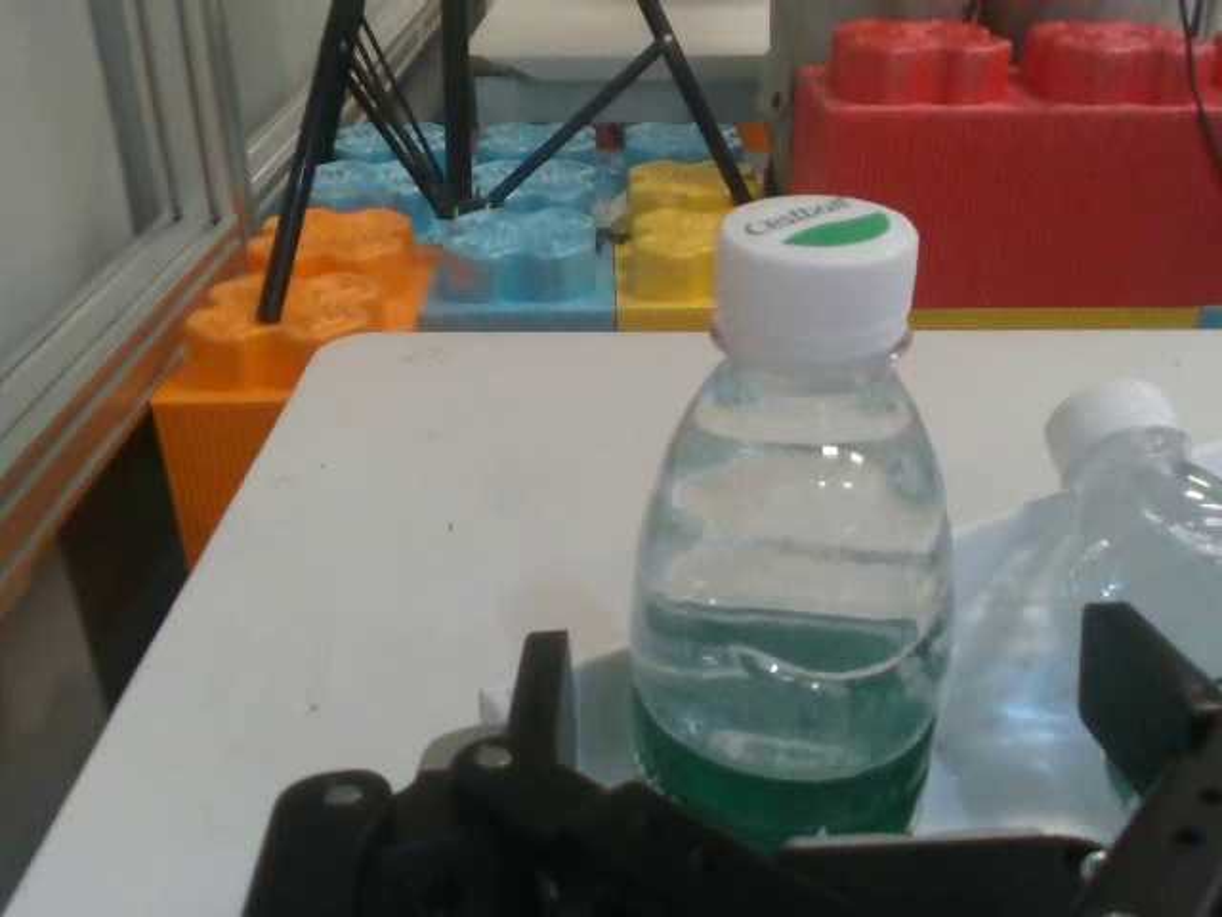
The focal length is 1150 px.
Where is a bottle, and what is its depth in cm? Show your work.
Location: (791, 616)
Opposite edges: (644, 523), (946, 523)
Apparent size = 946 - 644 = 302 px
Physical size: about 5.3 cm
Distance = focal length * physical size / apparent size = 1150 * 5.3 / 302 = 20.2 cm
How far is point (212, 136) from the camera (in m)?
0.865
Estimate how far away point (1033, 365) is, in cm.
56.5
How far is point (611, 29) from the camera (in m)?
1.399
